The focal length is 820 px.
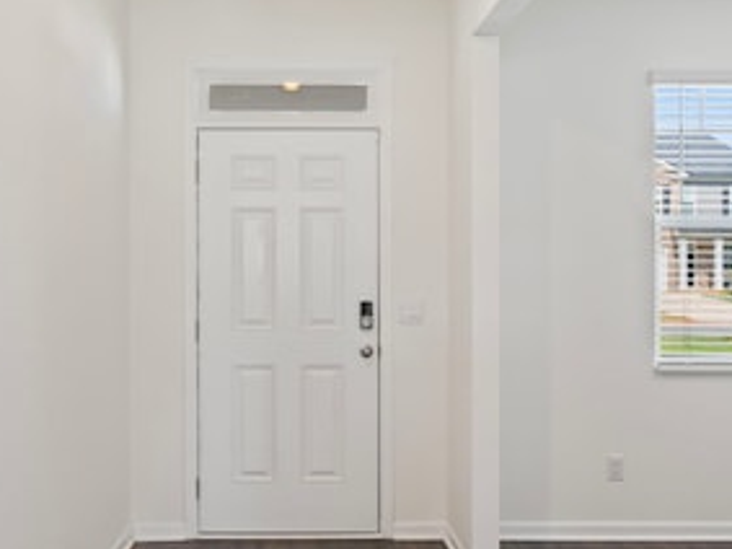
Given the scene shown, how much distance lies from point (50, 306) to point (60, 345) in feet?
0.61

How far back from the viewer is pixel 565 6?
14.0ft

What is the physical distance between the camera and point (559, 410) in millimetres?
4224

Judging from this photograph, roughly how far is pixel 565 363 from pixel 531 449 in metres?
0.46

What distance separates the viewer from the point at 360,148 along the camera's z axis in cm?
420

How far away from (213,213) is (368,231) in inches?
31.3

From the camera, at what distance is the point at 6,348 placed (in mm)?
2242

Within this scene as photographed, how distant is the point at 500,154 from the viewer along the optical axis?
13.5ft

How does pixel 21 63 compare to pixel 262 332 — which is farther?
pixel 262 332

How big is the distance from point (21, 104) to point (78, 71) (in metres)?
0.72

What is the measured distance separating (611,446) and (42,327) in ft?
9.55

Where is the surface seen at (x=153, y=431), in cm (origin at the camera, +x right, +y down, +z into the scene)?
(-108, 79, 405)

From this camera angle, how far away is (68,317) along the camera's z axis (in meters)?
2.87

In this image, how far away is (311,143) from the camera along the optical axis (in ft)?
13.7

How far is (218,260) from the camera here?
4135 millimetres

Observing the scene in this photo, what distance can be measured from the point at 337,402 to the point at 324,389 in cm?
9

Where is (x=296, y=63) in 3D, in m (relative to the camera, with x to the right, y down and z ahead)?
(-0.36, -1.05, 4.13)

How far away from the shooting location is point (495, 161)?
3.68 metres

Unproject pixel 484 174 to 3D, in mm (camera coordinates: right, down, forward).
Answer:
(507, -431, 3663)

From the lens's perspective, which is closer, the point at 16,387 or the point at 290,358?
the point at 16,387

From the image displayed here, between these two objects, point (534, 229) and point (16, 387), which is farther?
point (534, 229)
